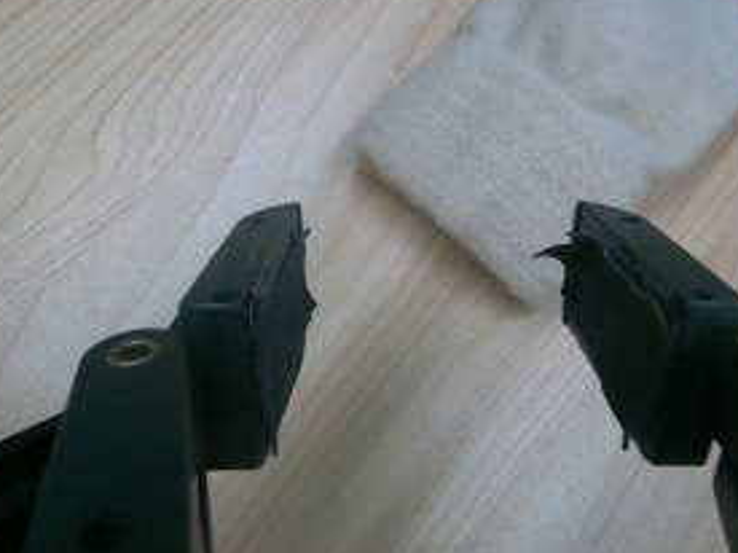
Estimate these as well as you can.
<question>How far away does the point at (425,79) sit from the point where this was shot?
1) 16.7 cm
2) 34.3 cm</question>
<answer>1</answer>
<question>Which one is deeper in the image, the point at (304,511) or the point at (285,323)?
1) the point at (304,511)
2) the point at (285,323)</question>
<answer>1</answer>
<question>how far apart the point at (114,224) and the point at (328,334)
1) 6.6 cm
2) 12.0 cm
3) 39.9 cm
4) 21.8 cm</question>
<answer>1</answer>
